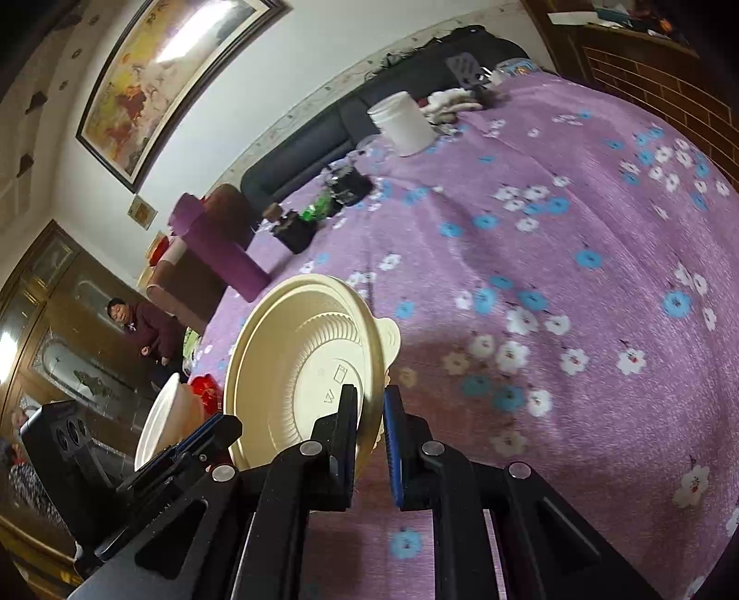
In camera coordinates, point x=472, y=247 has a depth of twenty-three centimetres.
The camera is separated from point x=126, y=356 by two hundred thirty centimetres.
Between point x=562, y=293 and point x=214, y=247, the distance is forty-seven centimetres.
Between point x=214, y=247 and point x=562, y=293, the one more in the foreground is point x=562, y=293.
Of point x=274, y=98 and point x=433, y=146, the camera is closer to point x=433, y=146.
